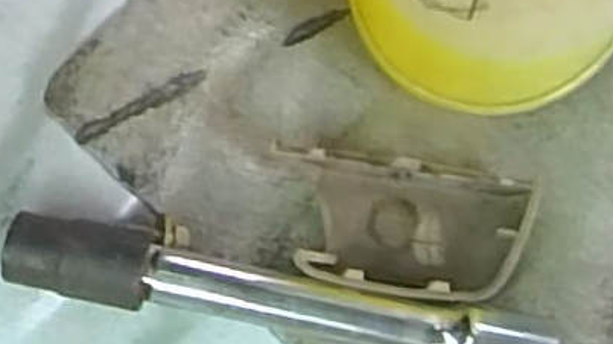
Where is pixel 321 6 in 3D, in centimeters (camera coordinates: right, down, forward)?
(0.5, -5.3, 30.1)

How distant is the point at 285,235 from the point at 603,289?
3.69 inches

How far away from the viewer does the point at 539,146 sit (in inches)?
11.56

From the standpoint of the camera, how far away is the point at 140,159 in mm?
273

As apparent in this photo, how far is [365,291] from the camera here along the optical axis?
255mm

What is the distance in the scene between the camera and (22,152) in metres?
0.273

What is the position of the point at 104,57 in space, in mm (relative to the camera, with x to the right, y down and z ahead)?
(-61, -35, 280)

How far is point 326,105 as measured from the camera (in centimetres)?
29.0

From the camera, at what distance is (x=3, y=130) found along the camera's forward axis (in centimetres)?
27.6

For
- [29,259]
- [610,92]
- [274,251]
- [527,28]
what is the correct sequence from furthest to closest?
[610,92] > [274,251] > [29,259] > [527,28]

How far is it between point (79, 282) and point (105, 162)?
41 mm

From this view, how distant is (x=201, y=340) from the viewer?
26.4cm

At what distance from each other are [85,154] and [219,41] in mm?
54

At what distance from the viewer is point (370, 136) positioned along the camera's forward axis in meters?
0.285

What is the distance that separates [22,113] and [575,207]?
0.170 metres

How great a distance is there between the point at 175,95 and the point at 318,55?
0.047 metres

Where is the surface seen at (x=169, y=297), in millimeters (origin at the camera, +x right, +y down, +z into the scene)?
(-37, 34, 253)

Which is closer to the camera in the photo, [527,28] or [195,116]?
[527,28]

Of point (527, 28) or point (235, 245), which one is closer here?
point (527, 28)

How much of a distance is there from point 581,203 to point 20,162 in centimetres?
16.9

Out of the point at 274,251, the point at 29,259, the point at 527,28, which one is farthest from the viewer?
the point at 274,251

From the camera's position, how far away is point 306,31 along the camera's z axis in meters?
0.295

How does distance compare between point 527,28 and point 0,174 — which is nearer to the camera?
point 527,28
